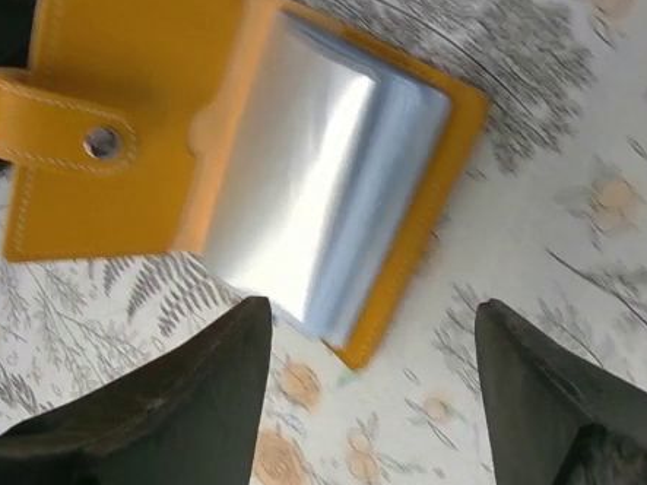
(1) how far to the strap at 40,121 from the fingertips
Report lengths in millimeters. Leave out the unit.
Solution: 114
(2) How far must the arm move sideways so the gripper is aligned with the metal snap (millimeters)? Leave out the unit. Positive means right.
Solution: -85
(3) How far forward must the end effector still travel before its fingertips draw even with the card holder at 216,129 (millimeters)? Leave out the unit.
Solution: 92
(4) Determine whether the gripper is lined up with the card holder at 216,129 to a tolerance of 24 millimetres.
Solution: no
